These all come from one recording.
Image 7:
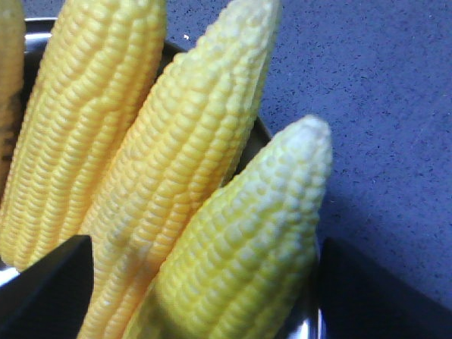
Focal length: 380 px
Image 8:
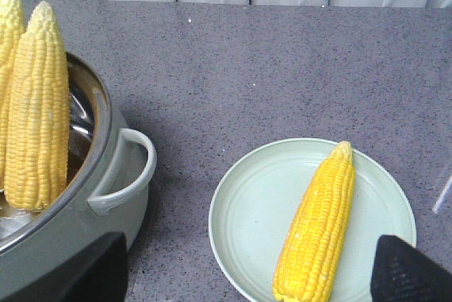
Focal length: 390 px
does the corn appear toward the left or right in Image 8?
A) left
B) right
B) right
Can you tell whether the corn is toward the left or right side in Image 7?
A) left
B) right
A) left
